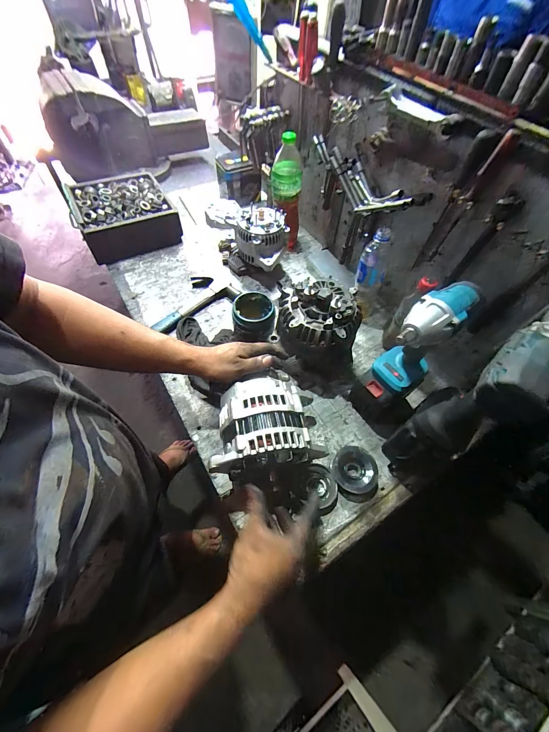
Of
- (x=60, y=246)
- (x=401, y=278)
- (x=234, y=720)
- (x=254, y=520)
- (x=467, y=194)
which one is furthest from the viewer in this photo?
(x=60, y=246)

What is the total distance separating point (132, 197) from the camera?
0.808 meters

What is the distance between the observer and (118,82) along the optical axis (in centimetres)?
138.4

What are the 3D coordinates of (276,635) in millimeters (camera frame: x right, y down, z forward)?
(8, 1253, 1350)

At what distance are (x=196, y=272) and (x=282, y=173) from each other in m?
0.332

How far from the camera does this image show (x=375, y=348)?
69.3cm

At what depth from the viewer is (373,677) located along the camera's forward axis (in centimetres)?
110.1

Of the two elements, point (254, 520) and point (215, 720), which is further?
point (215, 720)

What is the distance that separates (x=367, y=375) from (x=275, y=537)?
31.2cm

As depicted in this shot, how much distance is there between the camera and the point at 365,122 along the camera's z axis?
1.901 feet

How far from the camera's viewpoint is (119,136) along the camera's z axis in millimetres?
949

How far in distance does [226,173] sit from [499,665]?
1821 millimetres

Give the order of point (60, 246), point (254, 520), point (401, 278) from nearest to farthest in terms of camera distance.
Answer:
1. point (254, 520)
2. point (401, 278)
3. point (60, 246)

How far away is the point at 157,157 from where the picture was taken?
1050mm

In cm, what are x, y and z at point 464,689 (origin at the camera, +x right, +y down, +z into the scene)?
(62.6, 106.6, 95.8)

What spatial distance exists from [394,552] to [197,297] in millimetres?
1587

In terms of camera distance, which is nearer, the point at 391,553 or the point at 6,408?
the point at 6,408

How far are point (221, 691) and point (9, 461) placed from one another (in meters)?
1.452

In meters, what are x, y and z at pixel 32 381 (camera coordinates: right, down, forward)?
(-0.220, 0.014, 0.264)

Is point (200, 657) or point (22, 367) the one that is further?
point (200, 657)

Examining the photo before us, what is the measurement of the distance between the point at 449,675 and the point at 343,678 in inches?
14.93

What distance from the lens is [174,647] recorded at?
0.308 m

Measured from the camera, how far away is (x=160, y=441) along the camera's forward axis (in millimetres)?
1405
